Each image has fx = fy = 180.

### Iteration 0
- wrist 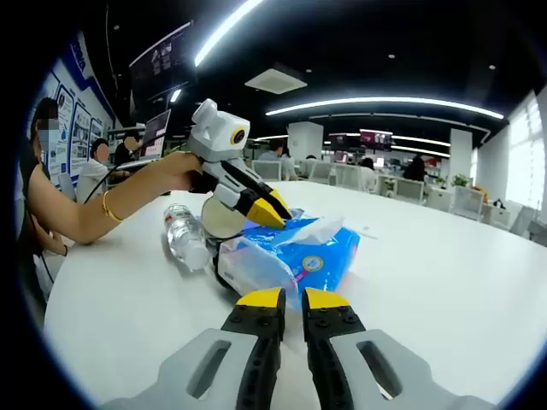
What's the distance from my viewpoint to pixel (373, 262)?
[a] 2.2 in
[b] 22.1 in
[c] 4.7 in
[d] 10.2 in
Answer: [d] 10.2 in
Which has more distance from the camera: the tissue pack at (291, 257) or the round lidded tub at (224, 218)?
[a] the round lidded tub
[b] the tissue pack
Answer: [a] the round lidded tub
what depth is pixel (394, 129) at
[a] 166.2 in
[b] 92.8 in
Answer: [a] 166.2 in

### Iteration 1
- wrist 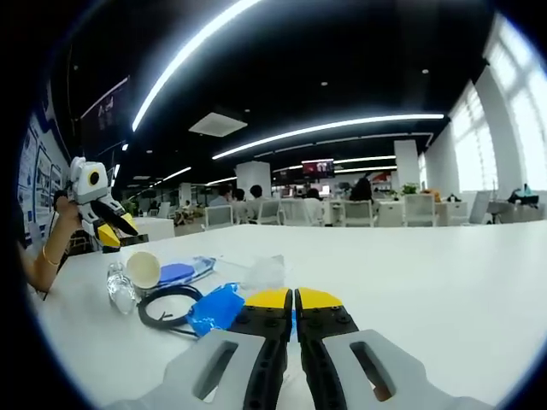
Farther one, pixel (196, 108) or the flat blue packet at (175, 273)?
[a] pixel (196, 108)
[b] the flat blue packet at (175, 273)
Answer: [a] pixel (196, 108)
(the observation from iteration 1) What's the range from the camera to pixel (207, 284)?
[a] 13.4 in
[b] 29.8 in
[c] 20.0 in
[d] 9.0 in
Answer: [a] 13.4 in
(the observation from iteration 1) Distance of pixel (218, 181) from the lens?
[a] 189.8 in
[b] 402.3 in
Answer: [a] 189.8 in

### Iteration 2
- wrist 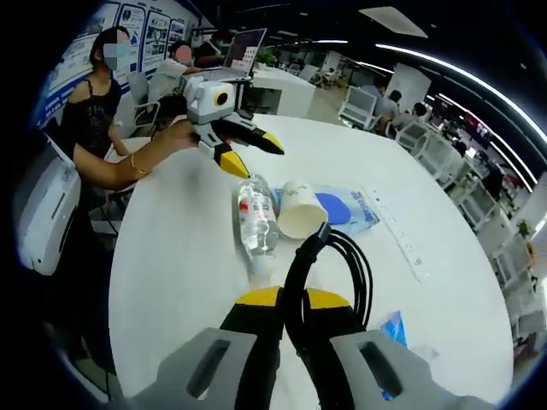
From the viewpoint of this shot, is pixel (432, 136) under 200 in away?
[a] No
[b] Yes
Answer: [b] Yes
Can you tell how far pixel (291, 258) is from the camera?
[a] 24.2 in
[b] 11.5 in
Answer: [b] 11.5 in
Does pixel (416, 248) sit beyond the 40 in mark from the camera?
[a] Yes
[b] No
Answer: [b] No
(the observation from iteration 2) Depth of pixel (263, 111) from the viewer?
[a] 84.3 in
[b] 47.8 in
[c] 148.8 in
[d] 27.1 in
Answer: [a] 84.3 in

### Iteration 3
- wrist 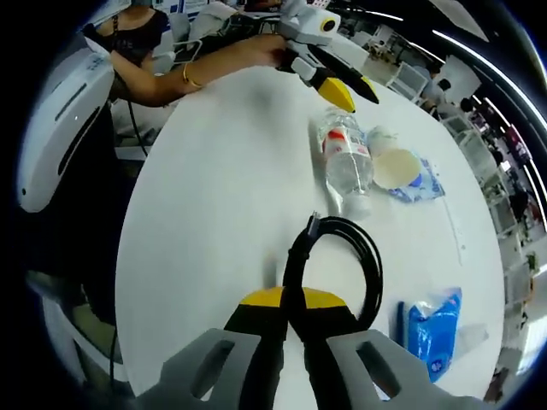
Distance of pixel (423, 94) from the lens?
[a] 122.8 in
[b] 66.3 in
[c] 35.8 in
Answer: [b] 66.3 in
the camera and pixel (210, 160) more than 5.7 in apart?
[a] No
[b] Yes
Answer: [b] Yes

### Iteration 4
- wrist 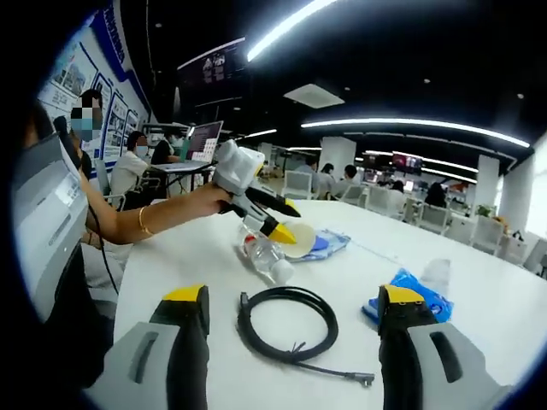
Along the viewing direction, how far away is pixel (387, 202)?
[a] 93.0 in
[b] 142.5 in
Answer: [a] 93.0 in
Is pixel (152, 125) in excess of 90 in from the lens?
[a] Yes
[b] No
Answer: [a] Yes
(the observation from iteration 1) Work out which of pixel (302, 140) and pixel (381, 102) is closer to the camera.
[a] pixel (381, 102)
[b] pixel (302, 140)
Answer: [a] pixel (381, 102)
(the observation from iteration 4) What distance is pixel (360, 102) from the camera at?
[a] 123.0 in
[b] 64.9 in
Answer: [a] 123.0 in
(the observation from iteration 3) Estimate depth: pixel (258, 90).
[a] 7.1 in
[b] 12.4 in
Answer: [b] 12.4 in
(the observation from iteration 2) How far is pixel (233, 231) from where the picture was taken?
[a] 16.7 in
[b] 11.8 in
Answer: [b] 11.8 in
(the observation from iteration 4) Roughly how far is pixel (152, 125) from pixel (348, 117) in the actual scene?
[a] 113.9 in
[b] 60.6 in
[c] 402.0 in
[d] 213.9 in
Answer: [d] 213.9 in
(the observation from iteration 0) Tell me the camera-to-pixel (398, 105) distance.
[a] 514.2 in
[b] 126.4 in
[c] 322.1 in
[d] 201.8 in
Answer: [b] 126.4 in
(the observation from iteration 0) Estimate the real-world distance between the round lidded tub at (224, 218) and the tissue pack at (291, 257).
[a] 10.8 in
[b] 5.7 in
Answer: [b] 5.7 in
